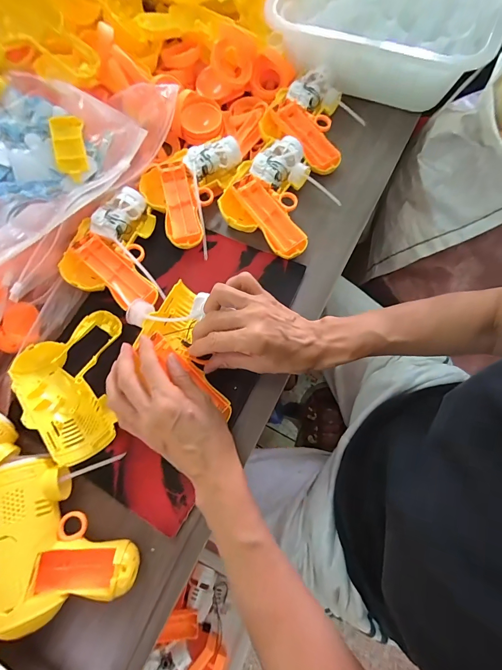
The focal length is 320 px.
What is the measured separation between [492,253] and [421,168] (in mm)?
177

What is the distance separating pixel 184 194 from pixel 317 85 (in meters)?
0.240

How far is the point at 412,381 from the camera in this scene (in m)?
0.436

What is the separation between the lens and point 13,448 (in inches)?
12.58

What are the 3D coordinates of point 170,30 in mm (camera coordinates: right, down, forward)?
(-111, -418, 442)

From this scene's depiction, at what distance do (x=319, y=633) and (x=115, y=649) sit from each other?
0.186 m

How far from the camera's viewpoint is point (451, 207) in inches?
18.63

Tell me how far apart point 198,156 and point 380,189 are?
251 millimetres

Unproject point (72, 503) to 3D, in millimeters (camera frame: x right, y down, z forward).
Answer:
(-174, 164, 314)

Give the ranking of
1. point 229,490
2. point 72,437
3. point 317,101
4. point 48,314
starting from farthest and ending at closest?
point 317,101 > point 48,314 > point 72,437 > point 229,490

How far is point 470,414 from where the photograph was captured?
24.2cm

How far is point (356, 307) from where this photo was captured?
1.756 ft

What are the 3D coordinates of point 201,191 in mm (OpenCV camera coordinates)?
(-63, -185, 413)

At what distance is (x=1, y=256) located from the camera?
328mm

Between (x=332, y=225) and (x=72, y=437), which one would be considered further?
(x=332, y=225)

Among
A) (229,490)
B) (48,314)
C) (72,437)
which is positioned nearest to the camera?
(229,490)

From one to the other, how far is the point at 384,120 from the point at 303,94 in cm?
12.6

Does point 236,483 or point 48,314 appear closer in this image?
point 236,483

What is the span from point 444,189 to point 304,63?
10.62 inches

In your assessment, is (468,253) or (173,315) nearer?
(173,315)

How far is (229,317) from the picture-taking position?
297 mm

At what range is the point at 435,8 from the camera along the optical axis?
40.5 cm

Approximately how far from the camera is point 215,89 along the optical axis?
461 millimetres
